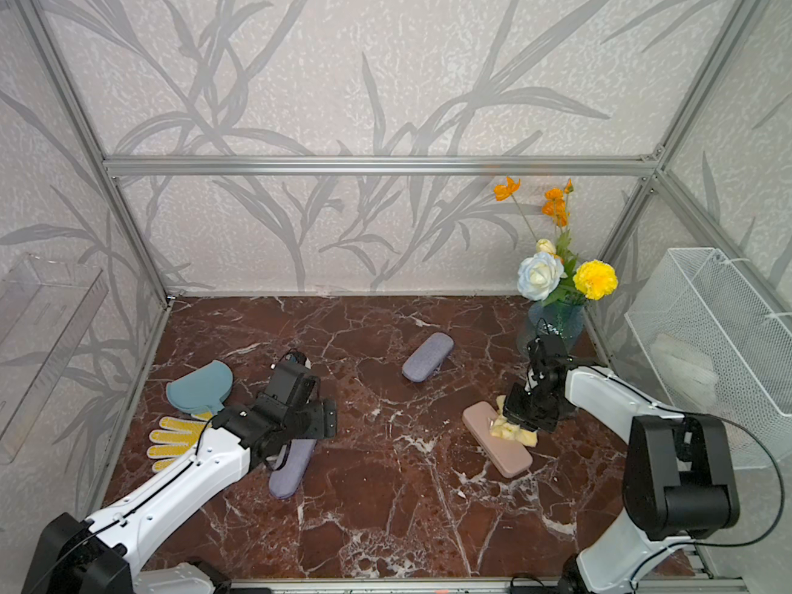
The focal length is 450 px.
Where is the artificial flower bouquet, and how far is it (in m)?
(584, 282), 0.841 m
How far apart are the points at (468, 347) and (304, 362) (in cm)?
51.6
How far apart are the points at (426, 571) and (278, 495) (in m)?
0.306
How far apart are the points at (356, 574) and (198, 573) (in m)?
0.284
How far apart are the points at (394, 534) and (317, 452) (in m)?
0.227
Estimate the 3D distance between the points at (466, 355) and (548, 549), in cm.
45.7
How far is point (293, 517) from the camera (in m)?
0.854
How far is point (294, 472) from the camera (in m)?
0.877
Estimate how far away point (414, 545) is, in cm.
82.5
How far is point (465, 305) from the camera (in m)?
1.217
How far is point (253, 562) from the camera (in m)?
0.807
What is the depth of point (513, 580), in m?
0.773
